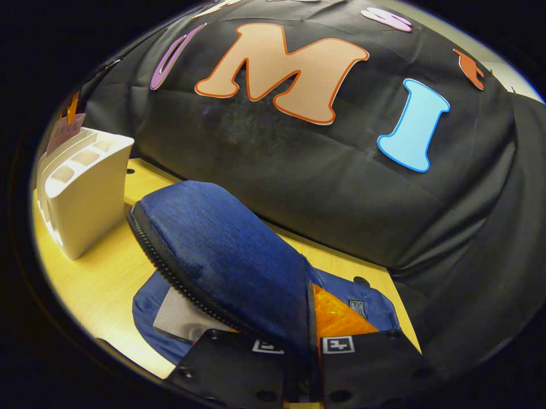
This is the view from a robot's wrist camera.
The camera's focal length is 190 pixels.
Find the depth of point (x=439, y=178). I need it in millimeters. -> Around 335 mm.
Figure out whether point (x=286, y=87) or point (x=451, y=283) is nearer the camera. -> Point (x=286, y=87).
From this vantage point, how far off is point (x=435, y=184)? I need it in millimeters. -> Around 343 mm.
